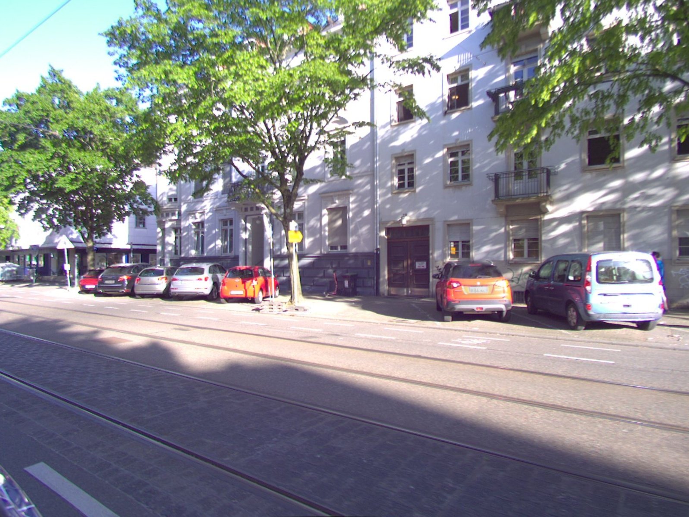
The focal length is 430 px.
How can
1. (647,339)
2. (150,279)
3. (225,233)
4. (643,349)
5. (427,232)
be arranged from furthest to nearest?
(225,233)
(427,232)
(150,279)
(647,339)
(643,349)

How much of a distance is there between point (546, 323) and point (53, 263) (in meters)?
45.7

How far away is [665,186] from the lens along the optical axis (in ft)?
45.3

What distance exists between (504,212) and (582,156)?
10.0ft

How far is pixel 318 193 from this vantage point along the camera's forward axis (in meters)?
22.0

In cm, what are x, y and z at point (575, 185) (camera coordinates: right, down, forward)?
(806, -249, 1525)

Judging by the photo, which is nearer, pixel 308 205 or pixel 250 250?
pixel 308 205

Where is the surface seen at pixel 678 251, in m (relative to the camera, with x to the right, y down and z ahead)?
(10.27, -0.20, 13.57)

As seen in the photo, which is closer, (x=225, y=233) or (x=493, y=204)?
(x=493, y=204)

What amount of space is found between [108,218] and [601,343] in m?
26.1

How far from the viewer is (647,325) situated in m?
9.84

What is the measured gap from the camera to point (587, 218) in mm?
15034

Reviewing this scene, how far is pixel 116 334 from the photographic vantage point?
9823mm

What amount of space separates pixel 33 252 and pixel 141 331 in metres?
33.9

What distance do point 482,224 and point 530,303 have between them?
16.2ft

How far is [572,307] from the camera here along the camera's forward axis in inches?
403

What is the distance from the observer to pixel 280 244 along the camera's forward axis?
23.5 metres

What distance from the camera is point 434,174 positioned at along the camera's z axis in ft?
60.1

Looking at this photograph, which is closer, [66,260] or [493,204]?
[493,204]

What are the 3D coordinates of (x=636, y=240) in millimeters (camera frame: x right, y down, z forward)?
(9467, -561, 14253)

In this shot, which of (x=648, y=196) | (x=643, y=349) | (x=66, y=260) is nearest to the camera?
(x=643, y=349)

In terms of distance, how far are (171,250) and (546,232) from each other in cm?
2437

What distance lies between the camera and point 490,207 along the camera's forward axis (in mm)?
16934
